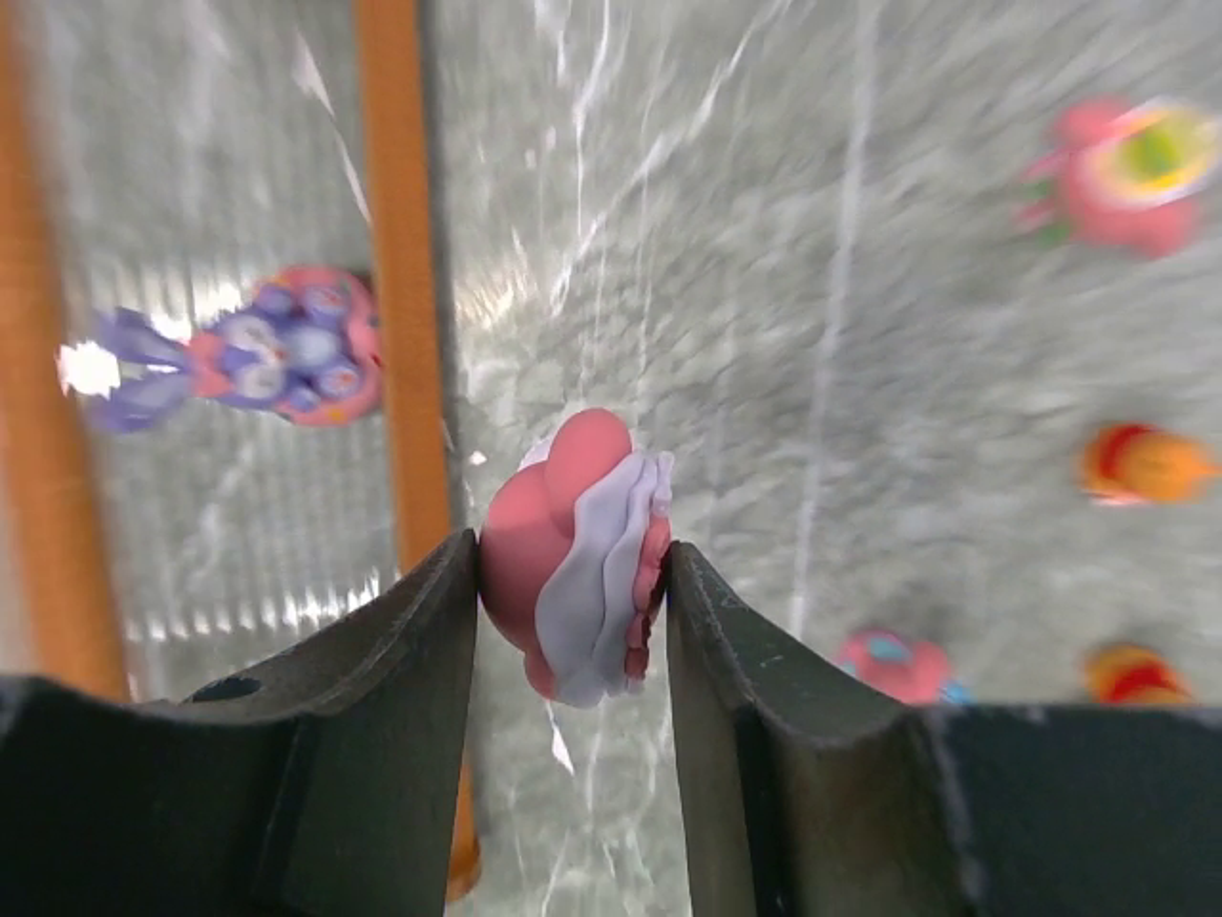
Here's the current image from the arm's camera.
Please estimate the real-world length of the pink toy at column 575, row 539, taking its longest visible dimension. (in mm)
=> 53
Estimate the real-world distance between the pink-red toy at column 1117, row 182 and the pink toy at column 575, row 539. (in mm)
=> 224
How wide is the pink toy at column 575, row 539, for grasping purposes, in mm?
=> 34
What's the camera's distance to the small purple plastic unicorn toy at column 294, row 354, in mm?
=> 271
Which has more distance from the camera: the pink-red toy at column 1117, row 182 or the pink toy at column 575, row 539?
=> pink-red toy
